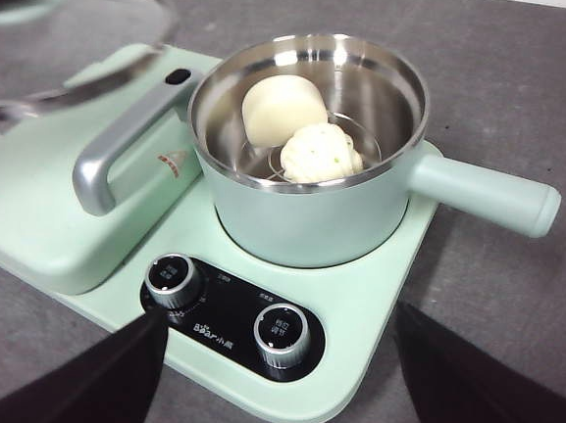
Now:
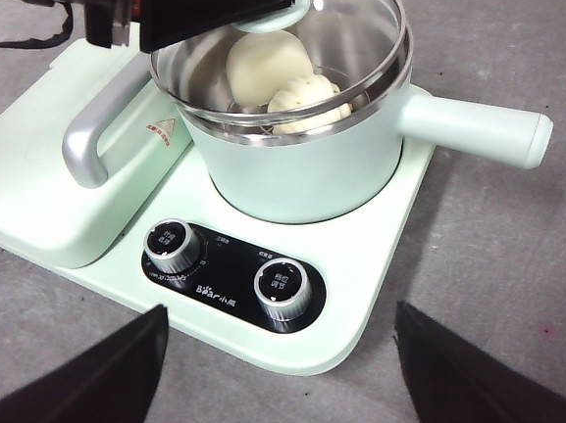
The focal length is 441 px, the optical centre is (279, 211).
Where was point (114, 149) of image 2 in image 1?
[123, 177]
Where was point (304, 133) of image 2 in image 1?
[317, 184]
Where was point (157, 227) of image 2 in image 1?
[160, 260]
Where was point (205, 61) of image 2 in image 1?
[223, 99]
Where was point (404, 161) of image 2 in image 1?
[409, 213]
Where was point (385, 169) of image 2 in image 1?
[392, 221]
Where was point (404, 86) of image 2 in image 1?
[418, 146]
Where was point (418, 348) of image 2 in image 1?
on the gripper
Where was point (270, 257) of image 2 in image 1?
[271, 300]
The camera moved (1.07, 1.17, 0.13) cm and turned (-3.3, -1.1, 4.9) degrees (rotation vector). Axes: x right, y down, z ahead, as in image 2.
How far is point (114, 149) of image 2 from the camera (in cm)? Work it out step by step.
In image 1: (123, 177)
Lens distortion: small
With the camera's turn undone = (123, 177) rotated by (3.3, 1.1, -4.9) degrees = (128, 165)
Parallax in y = 165 − 149 = 16 px
Pixels from centre = 165 − 211 = -46 px
Depth = (focal length × move down − pixels from centre × move ahead) / parallax = (441 × 1.17 − (-46) × 0.13) / 16 = (515.97 − (-5.98)) / 16 = 521.95 / 16 = 32.6 cm
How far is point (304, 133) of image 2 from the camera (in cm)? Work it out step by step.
In image 1: (317, 184)
Lens distortion: small
With the camera's turn undone = (317, 184) rotated by (3.3, 1.1, -4.9) degrees = (322, 155)
Parallax in y = 155 − 133 = 22 px
Pixels from centre = 155 − 211 = -56 px
Depth = (focal length × move down − pixels from centre × move ahead) / parallax = (441 × 1.17 − (-56) × 0.13) / 22 = (515.97 − (-7.28)) / 22 = 523.25 / 22 = 23.8 cm
